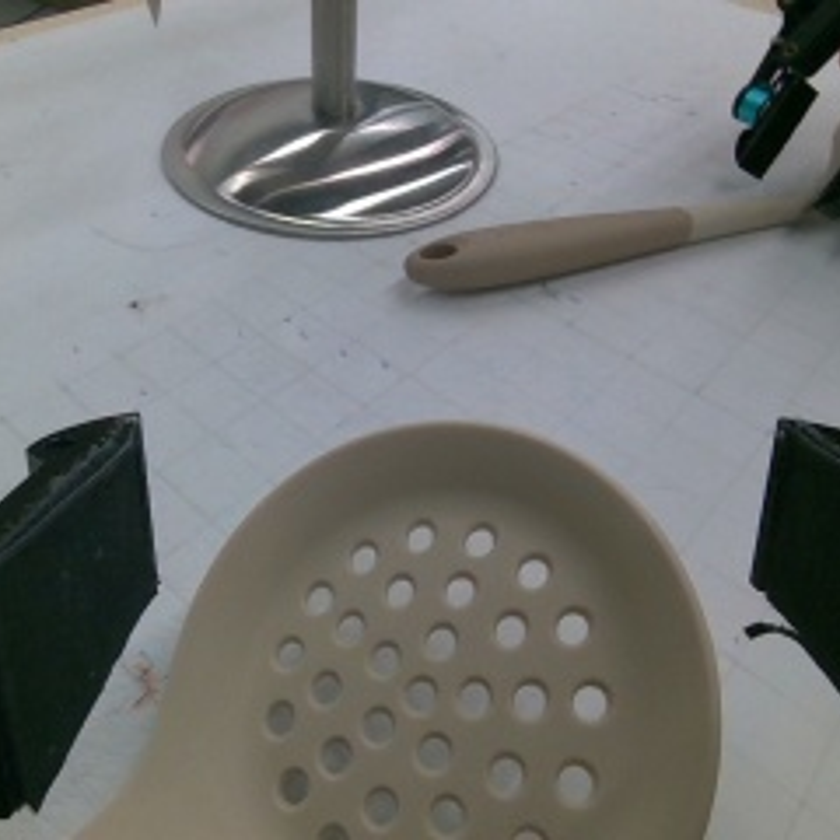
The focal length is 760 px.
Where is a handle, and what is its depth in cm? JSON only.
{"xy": [523, 253], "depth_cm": 27.1}
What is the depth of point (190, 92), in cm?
38.2
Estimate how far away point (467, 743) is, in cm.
13.5
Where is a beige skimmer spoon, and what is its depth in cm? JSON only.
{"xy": [442, 680], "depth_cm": 14.2}
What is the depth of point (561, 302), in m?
0.273
